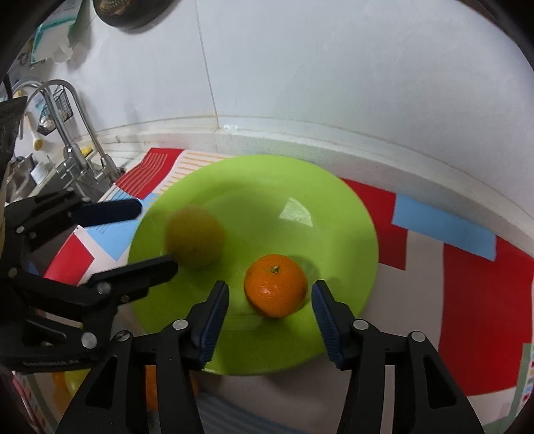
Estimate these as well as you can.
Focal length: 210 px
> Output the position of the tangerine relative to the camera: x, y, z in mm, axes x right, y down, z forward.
(3, 35, 116)
